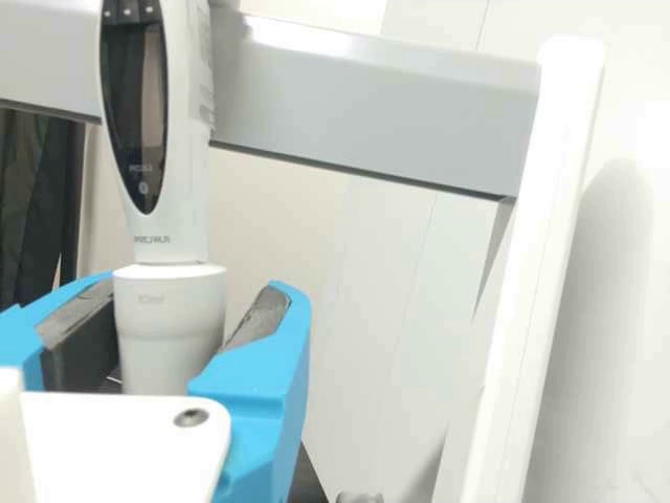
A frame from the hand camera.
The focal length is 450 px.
Q1. Of the two, the surface at column 288, row 192 and the surface at column 425, row 472, which one is farther back?
A1. I'd go with the surface at column 288, row 192.

Q2. Is the gap between the camera and the surface at column 560, row 111 smaller than 10 inches? True or false?
A2. true

Q3. Range to the surface at column 630, row 200? In inches, please.
A3. The depth is 7.4 inches.

Q4. Estimate how far from the lens the surface at column 85, row 203 is. In inches, please.
A4. Roughly 39.9 inches from the viewpoint.

Q5. What's the depth to the surface at column 269, row 231? In inches, please.
A5. 38.7 inches.

Q6. If I drew a straight line from the surface at column 630, row 200 to the surface at column 85, row 203, how long would it be? In inches, please.
A6. Just about 42.1 inches.

